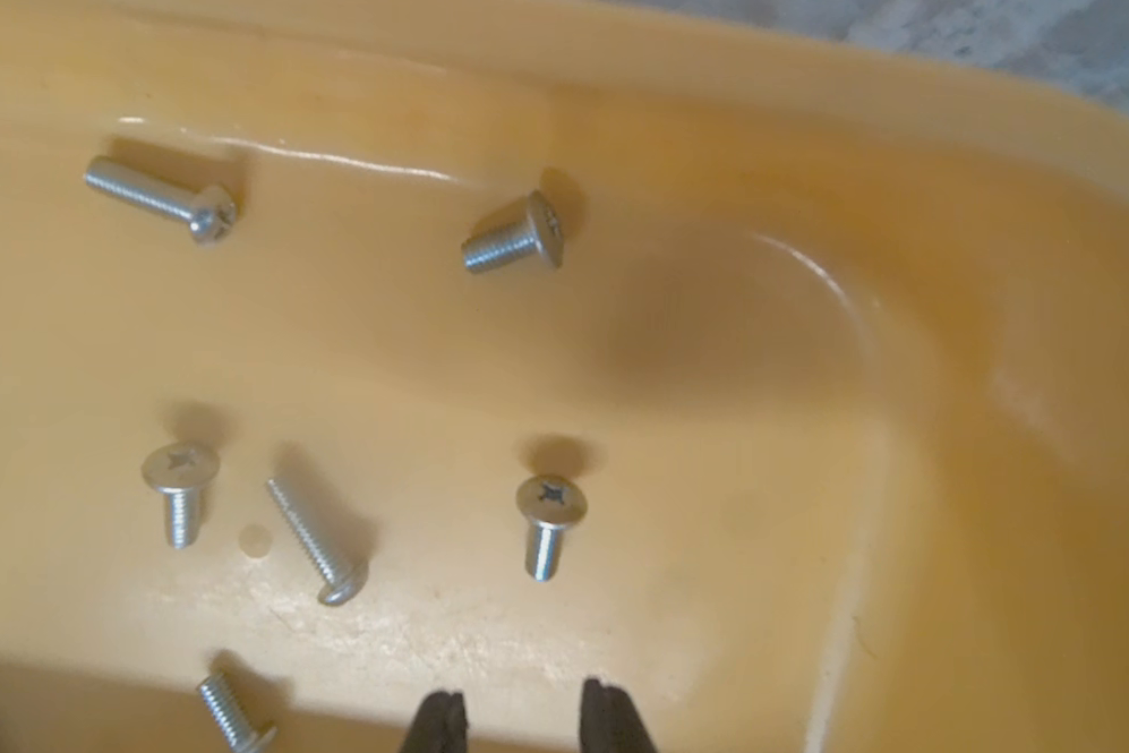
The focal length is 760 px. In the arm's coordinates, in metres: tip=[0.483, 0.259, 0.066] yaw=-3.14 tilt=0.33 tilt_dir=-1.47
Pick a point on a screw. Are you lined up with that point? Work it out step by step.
Screw: pixel (498, 246)
Where the gripper would land: (535, 563)
Error right in the picture ≈ -0.006 m
Error up in the picture ≈ 0.052 m
Picture right, in the arm's axes = (cos(yaw), sin(yaw)) = (cos(-3.14), sin(-3.14)) = (-1.000, -0.002)
Picture up, in the arm's axes = (-sin(yaw), cos(yaw)) = (0.002, -1.000)
Move = error right × picture right + error up × picture up = -0.006 × (-1.000, -0.002) + 0.052 × (0.002, -1.000) = (0.006, -0.052) m
Goal = tip + move = (0.483, 0.259) + (0.006, -0.052) = (0.489, 0.207) m
Distance to move = √(0.006² + (-0.052)²) = 0.052 m
Lined up (within 0.02 m)? 0.052 ≥ 0.02, so no
